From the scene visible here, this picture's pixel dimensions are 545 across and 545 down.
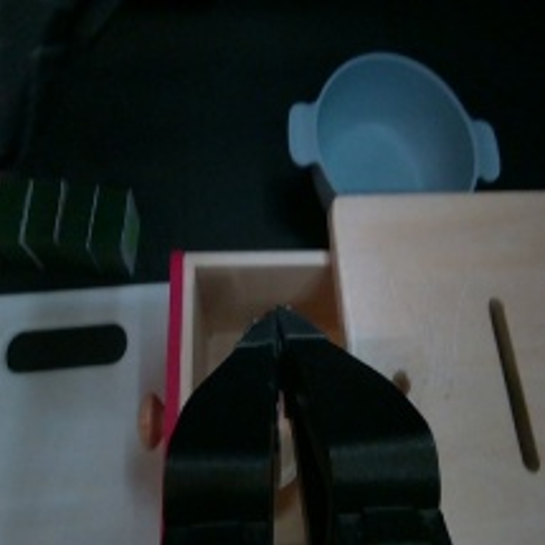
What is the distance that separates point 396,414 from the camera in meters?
0.078

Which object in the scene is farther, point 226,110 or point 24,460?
point 226,110

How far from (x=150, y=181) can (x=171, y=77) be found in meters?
0.088

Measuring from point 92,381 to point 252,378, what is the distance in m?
0.237

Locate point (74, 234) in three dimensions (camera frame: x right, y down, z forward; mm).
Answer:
(-143, -21, 279)

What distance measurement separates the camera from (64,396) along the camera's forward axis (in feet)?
0.925

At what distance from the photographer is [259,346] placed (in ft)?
0.358

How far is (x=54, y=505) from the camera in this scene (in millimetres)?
259

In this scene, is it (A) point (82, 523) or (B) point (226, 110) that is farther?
(B) point (226, 110)

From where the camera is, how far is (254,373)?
3.75 inches

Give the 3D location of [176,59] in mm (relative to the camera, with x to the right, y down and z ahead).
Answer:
(-93, -154, 381)

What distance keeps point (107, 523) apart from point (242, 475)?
9.45 inches

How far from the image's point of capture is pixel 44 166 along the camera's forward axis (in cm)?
33.1

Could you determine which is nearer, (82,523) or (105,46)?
(82,523)

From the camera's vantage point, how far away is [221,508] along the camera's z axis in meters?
0.070

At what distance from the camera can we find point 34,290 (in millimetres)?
305

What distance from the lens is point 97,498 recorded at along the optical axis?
0.264 metres

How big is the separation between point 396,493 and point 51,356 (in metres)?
0.289

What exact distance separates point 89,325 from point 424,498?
0.927 ft

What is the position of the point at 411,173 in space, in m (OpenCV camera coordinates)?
(0.118, -0.063, 0.344)

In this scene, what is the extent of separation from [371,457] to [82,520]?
0.846 ft
